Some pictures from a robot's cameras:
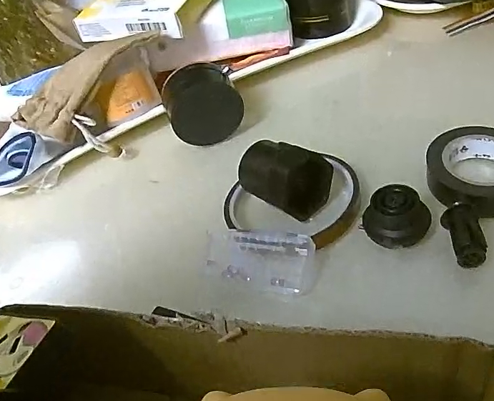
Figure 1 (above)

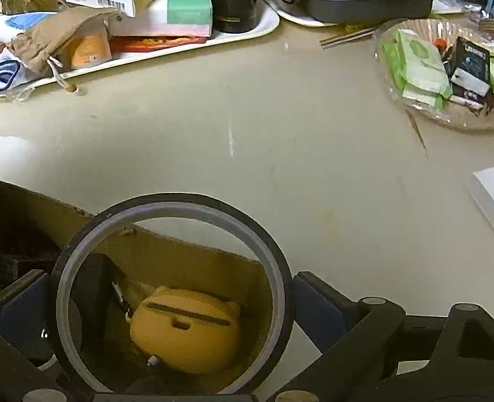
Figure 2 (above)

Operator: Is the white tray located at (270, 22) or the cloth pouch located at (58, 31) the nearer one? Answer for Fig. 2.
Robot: The cloth pouch
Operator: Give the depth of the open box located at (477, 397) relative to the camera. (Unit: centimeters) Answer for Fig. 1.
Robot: ~18.0 centimeters
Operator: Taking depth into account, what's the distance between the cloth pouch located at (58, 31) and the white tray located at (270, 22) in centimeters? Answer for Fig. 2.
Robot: ~28.7 centimeters
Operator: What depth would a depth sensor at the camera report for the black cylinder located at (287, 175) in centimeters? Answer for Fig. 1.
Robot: ~31.8 centimeters
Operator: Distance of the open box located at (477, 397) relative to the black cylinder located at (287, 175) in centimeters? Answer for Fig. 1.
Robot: ~17.5 centimeters
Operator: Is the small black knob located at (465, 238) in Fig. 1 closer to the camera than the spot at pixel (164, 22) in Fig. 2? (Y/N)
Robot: Y
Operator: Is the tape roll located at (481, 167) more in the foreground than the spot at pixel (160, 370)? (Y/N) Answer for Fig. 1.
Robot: N
